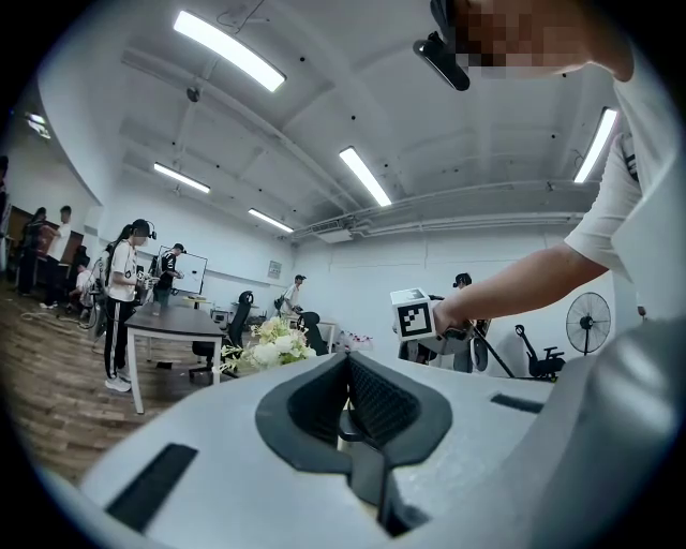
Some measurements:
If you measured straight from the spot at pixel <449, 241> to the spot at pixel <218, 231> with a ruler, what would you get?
Close to 5.88 meters.
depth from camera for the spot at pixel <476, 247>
Its depth is about 2.74 meters.
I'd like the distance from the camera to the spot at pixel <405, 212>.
Depth: 3.64 meters.
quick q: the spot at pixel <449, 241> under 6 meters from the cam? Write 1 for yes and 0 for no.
1
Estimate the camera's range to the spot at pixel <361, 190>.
That's 3.47 meters.
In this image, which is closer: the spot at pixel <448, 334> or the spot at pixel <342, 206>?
the spot at pixel <448, 334>
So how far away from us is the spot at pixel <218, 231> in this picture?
Estimated at 3.80 meters.
